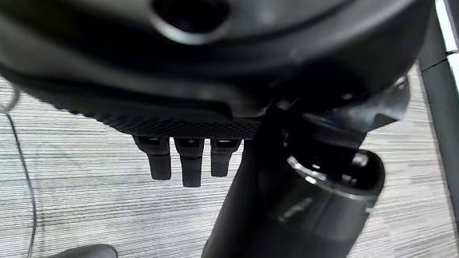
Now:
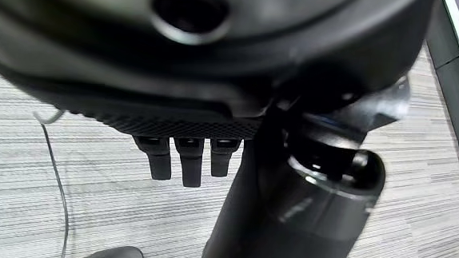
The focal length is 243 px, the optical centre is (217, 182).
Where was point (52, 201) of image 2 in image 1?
[20, 196]
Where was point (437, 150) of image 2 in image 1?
[418, 152]
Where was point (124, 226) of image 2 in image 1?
[98, 223]
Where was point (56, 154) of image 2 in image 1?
[25, 146]
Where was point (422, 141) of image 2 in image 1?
[404, 143]
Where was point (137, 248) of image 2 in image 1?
[110, 246]
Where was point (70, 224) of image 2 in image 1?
[39, 221]
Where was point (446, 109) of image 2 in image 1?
[430, 112]
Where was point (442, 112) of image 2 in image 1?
[425, 114]
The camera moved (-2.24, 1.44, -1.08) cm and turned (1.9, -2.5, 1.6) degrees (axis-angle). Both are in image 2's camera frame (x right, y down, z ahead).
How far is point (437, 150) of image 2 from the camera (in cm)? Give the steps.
Match in image 1: (418, 152)
Lens distortion: small
With the camera's turn undone = (418, 152) rotated by (-1.9, 2.5, -1.6) degrees = (435, 153)
Disparity in y = 153 - 150 = 3 px, too small to triangulate
Depth by eye ≈ 100.9 cm
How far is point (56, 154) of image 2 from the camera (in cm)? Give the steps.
Match in image 1: (25, 146)
Lens distortion: small
With the camera's turn undone = (25, 146) rotated by (-1.9, 2.5, -1.6) degrees = (42, 160)
Disparity in x = 42 - 56 = -14 px
Pixels from centre = 42 - 217 = -175 px
Depth = (focal length * move right - pixels from centre * move ahead) / disparity = (243 * (-2.24) - (-175) * (-1.08)) / (-14) = (-544.32 - 189) / (-14) = -733.32 / (-14) = 52.4 cm
